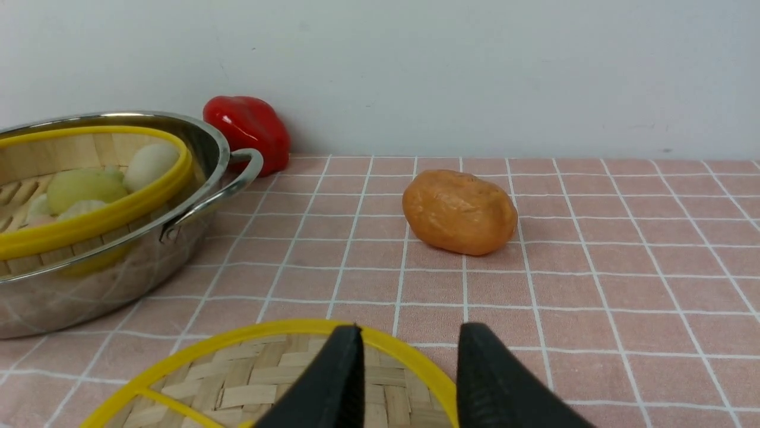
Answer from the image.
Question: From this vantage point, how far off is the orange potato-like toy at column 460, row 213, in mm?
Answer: Depth: 407 mm.

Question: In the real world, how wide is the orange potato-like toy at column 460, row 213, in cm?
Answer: 6.3 cm, roughly.

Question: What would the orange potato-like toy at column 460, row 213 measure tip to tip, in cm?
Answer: Around 9.3 cm, longest side.

